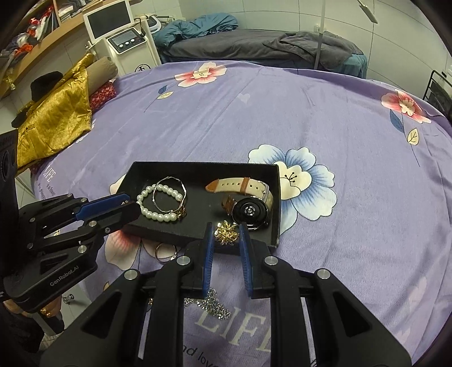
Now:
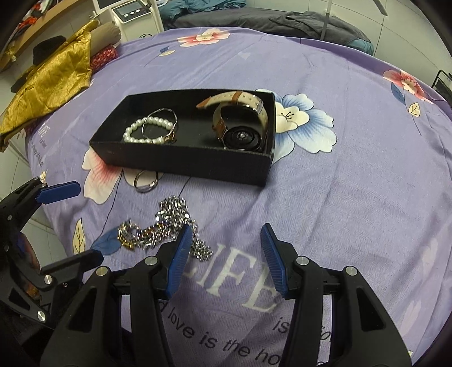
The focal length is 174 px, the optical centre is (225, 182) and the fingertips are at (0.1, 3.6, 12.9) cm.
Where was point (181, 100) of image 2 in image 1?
[187, 167]
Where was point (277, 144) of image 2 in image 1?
[282, 214]
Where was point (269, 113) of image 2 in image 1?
[273, 187]
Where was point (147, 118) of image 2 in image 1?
[156, 185]
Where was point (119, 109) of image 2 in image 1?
[129, 178]
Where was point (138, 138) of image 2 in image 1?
[151, 210]
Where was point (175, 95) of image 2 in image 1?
[181, 165]
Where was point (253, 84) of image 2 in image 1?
[256, 138]
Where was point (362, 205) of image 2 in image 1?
[356, 264]
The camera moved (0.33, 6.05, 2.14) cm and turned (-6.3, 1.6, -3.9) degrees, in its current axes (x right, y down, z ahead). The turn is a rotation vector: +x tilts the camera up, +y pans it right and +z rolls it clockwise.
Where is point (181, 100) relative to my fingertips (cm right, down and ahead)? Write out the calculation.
Match in image 1: (187, 167)
Lens distortion: too large to triangulate
Depth ≈ 19.5 cm
Right of the camera ≈ -5.5 cm
Down from the camera ≈ -10.4 cm
From the fingertips = (right, down, depth) − fingertips = (-5.5, -10.4, 19.5) − (0.1, 3.6, 12.9) = (-5.6, -14.0, 6.6) cm
Between the fingers? no
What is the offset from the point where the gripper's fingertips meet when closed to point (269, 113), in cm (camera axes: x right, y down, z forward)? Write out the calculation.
Match in image 1: (273, 187)
Lens distortion: too large to triangulate
Depth ≈ 16.9 cm
Right of the camera ≈ 4.6 cm
Down from the camera ≈ -7.3 cm
From the fingertips = (right, down, depth) − fingertips = (4.6, -7.3, 16.9) − (0.1, 3.6, 12.9) = (4.5, -10.9, 4.0) cm
Between the fingers? no
